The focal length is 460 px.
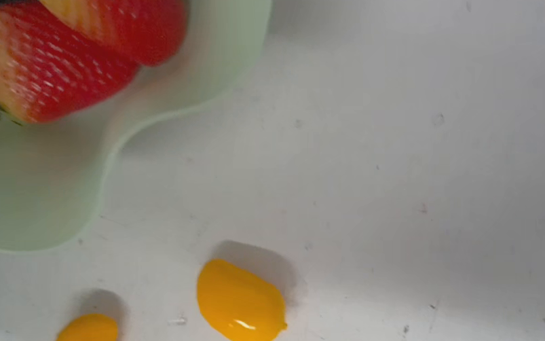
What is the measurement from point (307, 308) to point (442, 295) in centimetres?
5.1

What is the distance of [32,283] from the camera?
0.608 ft

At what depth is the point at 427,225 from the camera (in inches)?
7.15

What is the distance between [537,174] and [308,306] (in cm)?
9.5

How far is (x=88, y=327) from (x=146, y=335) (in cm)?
2.4

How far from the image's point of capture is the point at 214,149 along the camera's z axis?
0.618 ft

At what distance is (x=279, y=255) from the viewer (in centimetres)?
18.3

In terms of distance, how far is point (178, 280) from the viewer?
183mm

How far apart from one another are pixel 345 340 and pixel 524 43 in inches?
4.75

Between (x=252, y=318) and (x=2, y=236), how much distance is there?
0.092 meters

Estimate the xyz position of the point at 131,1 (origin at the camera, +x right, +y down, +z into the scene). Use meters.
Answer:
(-0.048, -0.051, 0.161)

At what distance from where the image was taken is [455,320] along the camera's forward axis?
0.582 feet

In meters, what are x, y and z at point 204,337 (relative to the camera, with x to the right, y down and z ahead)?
(-0.028, 0.065, 0.180)

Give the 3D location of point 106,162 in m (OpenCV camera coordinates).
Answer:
(-0.048, -0.002, 0.130)

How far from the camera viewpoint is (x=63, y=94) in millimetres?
174

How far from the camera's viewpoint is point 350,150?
187mm

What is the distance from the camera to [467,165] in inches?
7.22

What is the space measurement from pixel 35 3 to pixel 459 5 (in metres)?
0.155
